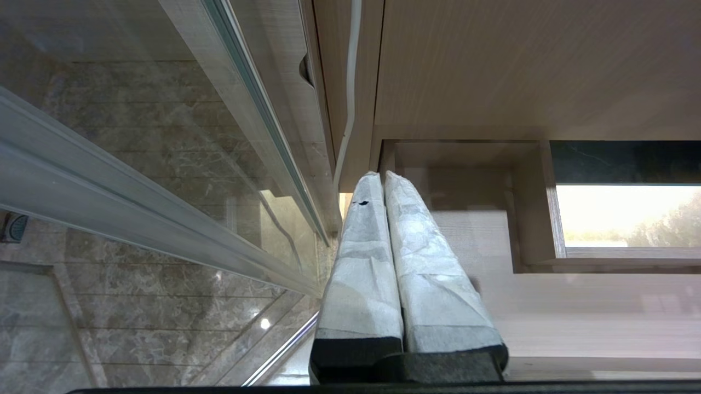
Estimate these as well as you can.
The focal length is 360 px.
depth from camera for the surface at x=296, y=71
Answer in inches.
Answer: approx. 11.9 in
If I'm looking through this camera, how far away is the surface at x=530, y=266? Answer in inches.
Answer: approx. 25.6 in
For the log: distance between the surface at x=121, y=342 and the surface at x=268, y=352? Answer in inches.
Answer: approx. 13.1 in
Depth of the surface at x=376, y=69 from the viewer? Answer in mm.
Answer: approx. 366 mm
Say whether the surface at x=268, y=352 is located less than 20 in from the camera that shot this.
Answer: no
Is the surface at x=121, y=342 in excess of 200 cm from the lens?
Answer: no
